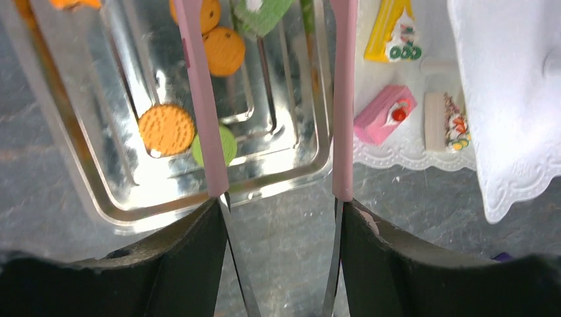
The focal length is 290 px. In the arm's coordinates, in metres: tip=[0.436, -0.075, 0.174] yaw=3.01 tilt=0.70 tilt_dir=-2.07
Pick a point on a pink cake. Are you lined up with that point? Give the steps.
Pink cake: at (380, 118)
Going straight down, the gripper lands at: (238, 143)
Offset right in the picture ≈ 0.142 m
Offset up in the picture ≈ 0.024 m
Picture right, in the arm's axes = (cos(yaw), sin(yaw)) = (cos(3.01), sin(3.01)) = (-0.991, 0.131)
Picture up, in the arm's axes = (-sin(yaw), cos(yaw)) = (-0.131, -0.991)
Move = offset right * picture right + offset up * picture up = 0.142 * (-0.991, 0.131) + 0.024 * (-0.131, -0.991) = (-0.144, -0.005) m
New position = tip + move = (0.436, -0.075) + (-0.144, -0.005) = (0.292, -0.080) m
Distance to move = sqrt((-0.144)^2 + (-0.005)^2) = 0.144 m
Lined up (within 0.02 m)? 0.144 >= 0.02, so no
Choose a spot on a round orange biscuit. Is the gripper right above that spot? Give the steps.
Round orange biscuit: at (166, 127)
Going straight down, the gripper lands at: (238, 143)
Offset right in the picture ≈ -0.067 m
Offset up in the picture ≈ 0.021 m
Picture right, in the arm's axes = (cos(yaw), sin(yaw)) = (cos(3.01), sin(3.01)) = (-0.991, 0.131)
Picture up, in the arm's axes = (-sin(yaw), cos(yaw)) = (-0.131, -0.991)
Move = offset right * picture right + offset up * picture up = -0.067 * (-0.991, 0.131) + 0.021 * (-0.131, -0.991) = (0.064, -0.030) m
New position = tip + move = (0.436, -0.075) + (0.064, -0.030) = (0.500, -0.105) m
Distance to move = sqrt(0.064^2 + (-0.030)^2) = 0.071 m
Lined up (within 0.02 m)? 0.071 >= 0.02, so no
